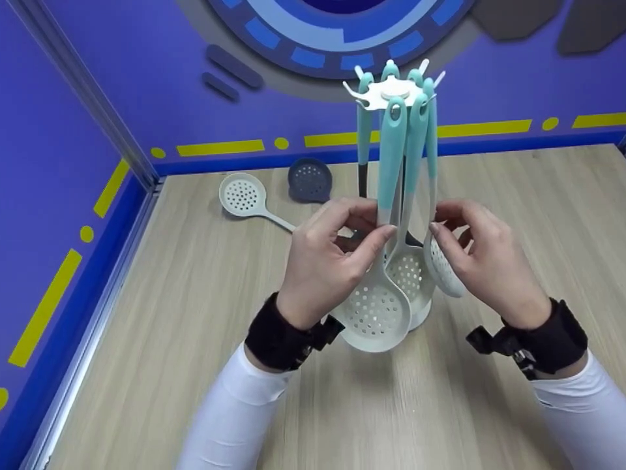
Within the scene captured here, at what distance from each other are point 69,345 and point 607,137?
4.139 feet

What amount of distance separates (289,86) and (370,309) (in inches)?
20.17

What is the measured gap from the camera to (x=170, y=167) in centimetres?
92.2

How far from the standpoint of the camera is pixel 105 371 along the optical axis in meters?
0.625

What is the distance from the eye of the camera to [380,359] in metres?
0.564

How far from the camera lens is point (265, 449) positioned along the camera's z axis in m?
0.510

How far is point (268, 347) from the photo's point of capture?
13.79 inches

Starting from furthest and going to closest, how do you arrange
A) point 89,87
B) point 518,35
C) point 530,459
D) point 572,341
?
point 89,87, point 518,35, point 530,459, point 572,341

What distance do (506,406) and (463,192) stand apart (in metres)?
0.436

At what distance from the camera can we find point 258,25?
0.645 m

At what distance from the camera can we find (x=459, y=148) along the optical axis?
82.3 cm

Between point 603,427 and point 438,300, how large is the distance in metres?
0.282

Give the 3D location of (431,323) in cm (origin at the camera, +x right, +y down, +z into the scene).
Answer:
(20.5, 15.2, 58.5)

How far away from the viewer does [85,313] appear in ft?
2.458

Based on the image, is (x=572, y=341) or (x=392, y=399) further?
(x=392, y=399)

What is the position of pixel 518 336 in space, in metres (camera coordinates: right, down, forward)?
(0.224, 0.111, 0.364)

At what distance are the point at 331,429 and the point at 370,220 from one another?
13.34 inches

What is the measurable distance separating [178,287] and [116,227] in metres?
0.256

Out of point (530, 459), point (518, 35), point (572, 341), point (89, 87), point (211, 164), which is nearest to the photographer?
point (572, 341)

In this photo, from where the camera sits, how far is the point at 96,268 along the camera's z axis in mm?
770

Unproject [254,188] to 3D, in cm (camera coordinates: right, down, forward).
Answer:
(-13.5, -11.0, 81.3)

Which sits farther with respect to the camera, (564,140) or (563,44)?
(564,140)
